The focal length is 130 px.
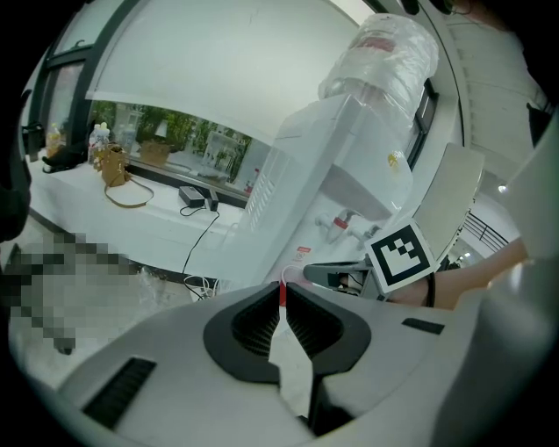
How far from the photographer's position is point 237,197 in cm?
75.3

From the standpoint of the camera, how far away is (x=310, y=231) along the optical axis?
0.258 meters

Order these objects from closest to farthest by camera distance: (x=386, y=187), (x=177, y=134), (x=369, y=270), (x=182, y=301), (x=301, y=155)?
(x=369, y=270) → (x=301, y=155) → (x=386, y=187) → (x=182, y=301) → (x=177, y=134)

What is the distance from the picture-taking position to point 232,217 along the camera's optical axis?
614 mm

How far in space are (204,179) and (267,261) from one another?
770 mm

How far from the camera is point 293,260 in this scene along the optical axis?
287mm

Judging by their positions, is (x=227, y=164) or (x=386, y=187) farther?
(x=227, y=164)

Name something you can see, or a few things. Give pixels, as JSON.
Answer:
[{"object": "thin white packet", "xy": [292, 363]}]

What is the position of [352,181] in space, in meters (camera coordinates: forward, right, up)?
(0.185, 0.113, 0.065)

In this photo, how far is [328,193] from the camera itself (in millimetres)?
221

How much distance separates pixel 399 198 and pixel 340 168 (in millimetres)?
207

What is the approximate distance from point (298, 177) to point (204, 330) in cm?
18.4

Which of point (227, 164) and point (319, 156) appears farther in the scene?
point (227, 164)

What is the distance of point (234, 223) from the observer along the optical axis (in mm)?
569

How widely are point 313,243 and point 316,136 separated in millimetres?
205

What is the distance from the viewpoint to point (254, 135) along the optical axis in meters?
0.647

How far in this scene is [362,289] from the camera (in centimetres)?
13.3

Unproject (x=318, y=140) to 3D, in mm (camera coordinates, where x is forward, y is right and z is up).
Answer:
(152, 52, 109)
